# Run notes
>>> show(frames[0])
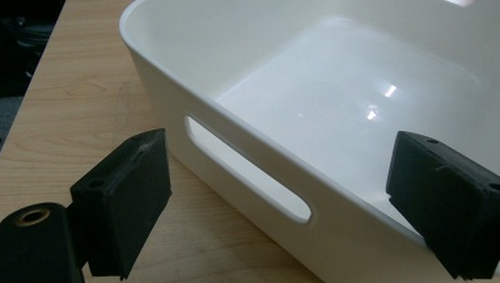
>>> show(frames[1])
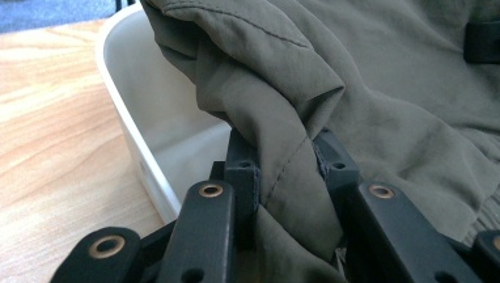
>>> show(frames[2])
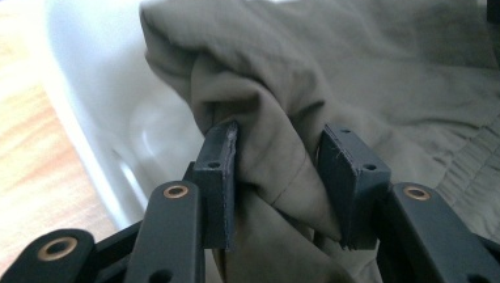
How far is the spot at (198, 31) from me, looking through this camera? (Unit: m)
0.095
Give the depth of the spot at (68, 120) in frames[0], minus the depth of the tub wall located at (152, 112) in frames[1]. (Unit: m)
0.038
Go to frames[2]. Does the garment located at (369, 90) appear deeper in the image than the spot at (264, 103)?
Yes.
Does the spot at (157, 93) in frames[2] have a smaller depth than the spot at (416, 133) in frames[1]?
No.
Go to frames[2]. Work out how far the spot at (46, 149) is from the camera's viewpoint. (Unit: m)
0.169
